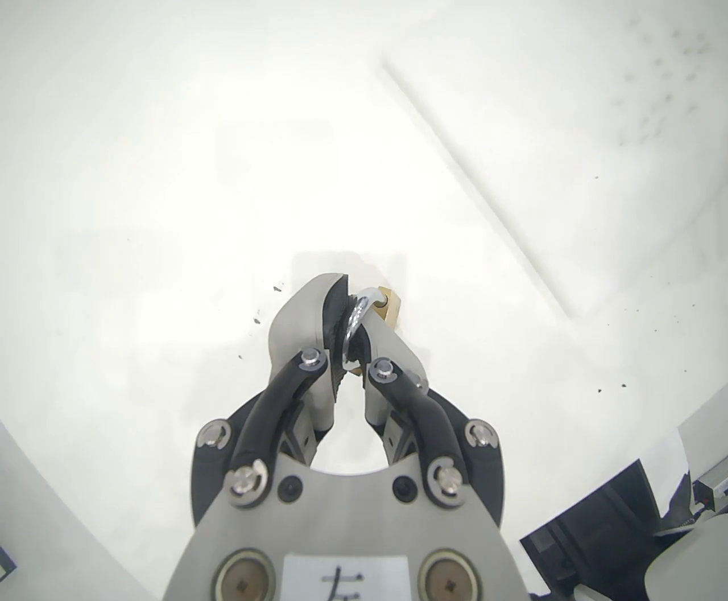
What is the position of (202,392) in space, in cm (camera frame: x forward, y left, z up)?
(17.2, 9.8, -6.0)

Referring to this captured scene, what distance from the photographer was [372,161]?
0.155 meters

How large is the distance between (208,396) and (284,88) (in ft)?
0.629

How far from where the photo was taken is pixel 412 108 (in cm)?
15.2

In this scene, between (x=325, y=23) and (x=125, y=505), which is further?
(x=125, y=505)

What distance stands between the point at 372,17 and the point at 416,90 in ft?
0.157

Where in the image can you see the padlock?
[389, 304]

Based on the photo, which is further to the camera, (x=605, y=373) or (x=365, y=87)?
(x=605, y=373)

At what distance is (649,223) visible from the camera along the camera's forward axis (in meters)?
0.164

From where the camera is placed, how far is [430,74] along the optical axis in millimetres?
149

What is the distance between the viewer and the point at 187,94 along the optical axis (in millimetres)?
147

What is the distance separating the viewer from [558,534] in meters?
0.215

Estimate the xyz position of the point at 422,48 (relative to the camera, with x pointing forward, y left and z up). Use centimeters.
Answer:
(14.7, -3.9, 14.4)

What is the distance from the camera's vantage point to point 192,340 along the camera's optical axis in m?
0.167

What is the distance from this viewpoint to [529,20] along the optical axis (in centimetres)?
14.5

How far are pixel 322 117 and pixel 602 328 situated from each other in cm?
22.3

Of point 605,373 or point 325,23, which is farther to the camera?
point 605,373
